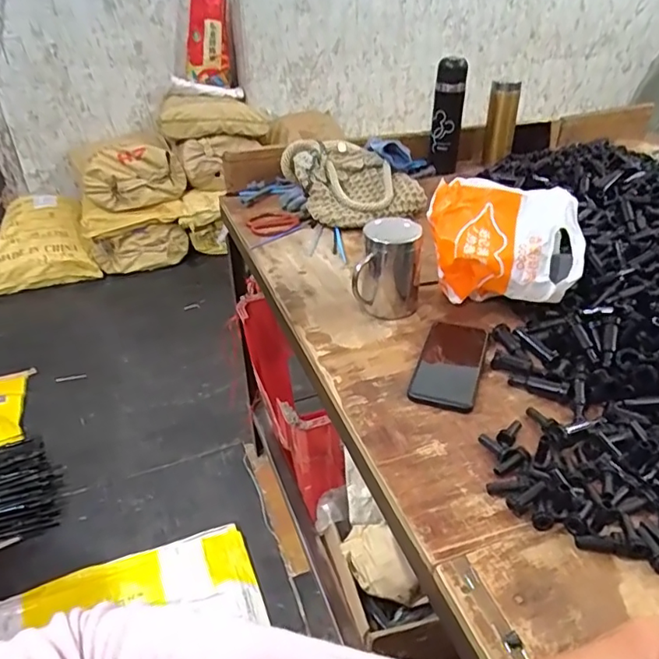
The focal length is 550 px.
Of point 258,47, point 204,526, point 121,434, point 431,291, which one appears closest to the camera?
point 431,291

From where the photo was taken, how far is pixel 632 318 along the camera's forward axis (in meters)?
0.650

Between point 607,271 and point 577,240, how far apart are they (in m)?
0.104

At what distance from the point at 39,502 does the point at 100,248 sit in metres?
1.142

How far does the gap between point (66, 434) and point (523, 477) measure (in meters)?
1.459

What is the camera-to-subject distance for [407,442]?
56.6cm

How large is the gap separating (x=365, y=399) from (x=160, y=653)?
1.216 ft

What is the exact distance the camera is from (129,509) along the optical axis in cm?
138.1

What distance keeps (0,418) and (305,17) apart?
1.917 metres

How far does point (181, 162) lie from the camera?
209.7cm

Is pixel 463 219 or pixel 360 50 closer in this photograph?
pixel 463 219

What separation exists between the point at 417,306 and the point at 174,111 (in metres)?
1.659

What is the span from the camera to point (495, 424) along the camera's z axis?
1.885ft

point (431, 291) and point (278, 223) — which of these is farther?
point (278, 223)

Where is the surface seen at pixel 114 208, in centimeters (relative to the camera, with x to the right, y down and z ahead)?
(-83.8, -47.3, 213.6)

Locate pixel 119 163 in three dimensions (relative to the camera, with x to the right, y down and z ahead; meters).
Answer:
(-0.797, -0.628, 2.077)

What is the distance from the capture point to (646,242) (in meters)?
0.787

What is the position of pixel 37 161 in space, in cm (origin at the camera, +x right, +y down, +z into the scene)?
(-123.7, -71.0, 231.4)

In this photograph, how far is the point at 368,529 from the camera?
3.258 feet

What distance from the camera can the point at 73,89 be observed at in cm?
213.6

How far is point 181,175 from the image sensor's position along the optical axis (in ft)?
6.827

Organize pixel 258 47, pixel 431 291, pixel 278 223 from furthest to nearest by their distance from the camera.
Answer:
pixel 258 47 → pixel 278 223 → pixel 431 291

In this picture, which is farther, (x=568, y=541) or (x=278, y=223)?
(x=278, y=223)
